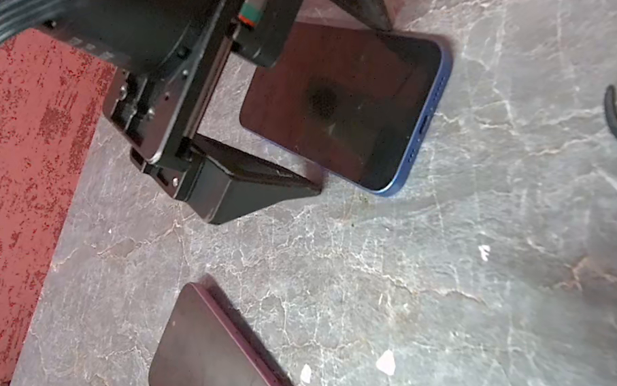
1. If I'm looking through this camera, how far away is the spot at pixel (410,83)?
From the viewpoint of this photo, the spot at pixel (410,83) is 8.1 inches away.
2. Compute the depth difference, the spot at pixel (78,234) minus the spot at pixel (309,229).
Relative to the camera, the spot at pixel (78,234) is deeper than the spot at pixel (309,229) by 11.1 inches.
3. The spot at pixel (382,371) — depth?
The z-distance from the camera to the spot at pixel (382,371) is 7.4 inches.
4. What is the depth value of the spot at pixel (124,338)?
The z-distance from the camera to the spot at pixel (124,338) is 14.8 inches.
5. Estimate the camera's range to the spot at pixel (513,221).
The range from the camera to the spot at pixel (513,221) is 6.4 inches.
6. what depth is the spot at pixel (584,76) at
Along the camera's viewing axis, the spot at pixel (584,76) is 6.1 inches out.
